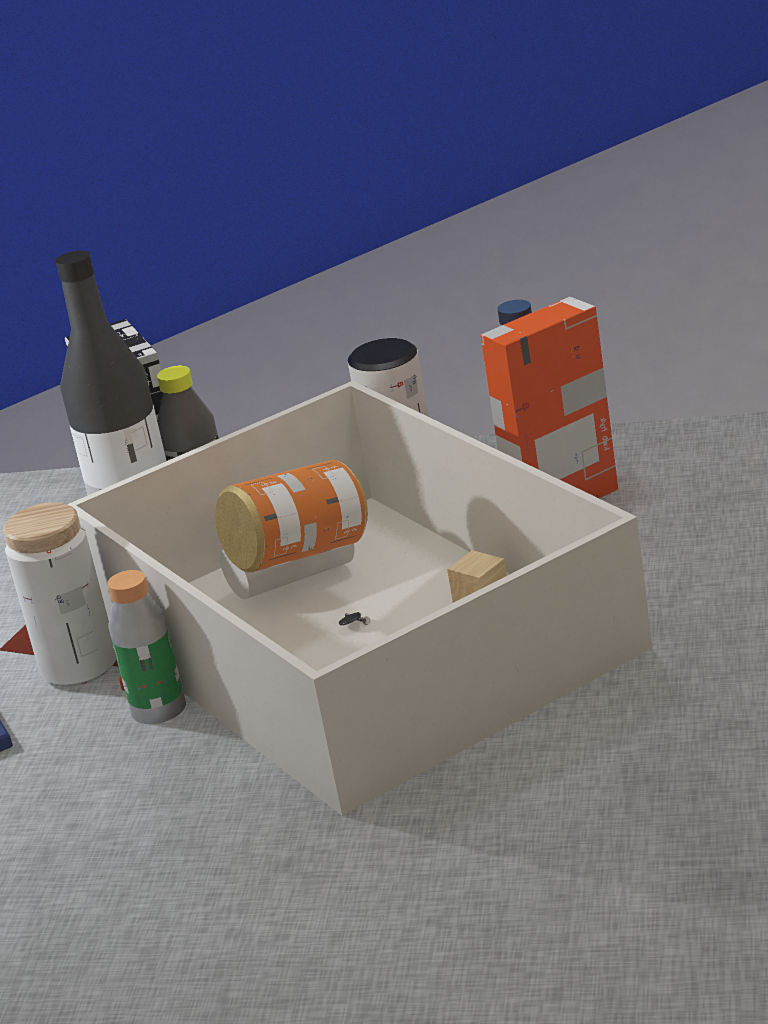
Question: The bottle @ <144, 650> — depth? Roughly is fine.
Answer: 5 feet

Question: Report the depth value at the cube @ <474, 573>. Roughly is fine.
Answer: 6 feet

Question: Is the spot at pixel <550, 299> less than 9 feet from the camera? (yes/no)
Answer: No

Question: Judging from the image, how far is the cube @ <474, 573> from the jar @ <59, 594>? Roughly is fine.
Answer: 1 foot

Question: Looking at this photo, what's the depth of the jar @ <59, 594>? Roughly is fine.
Answer: 6 feet

